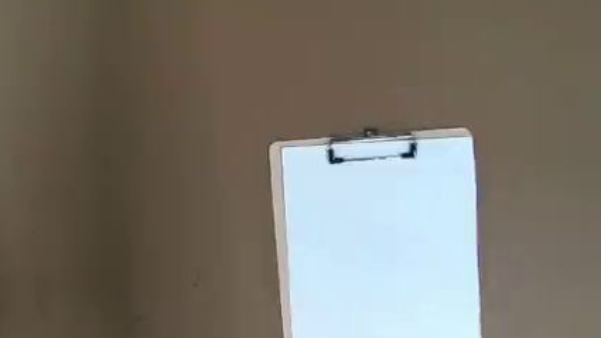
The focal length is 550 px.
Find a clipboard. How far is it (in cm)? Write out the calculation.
Position in the image: (385, 277)
Edges: (280, 282), (478, 267)
Size in the image = √((478 − 280)² + (282 − 267)²) = 199 px
Real size ≈ 22.0 cm
Depth = focal length × real size ÷ size in the image = 550 × 22.0 ÷ 199 = 60.8 cm
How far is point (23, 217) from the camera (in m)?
0.590
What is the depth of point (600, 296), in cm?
61.1
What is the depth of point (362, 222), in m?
0.597
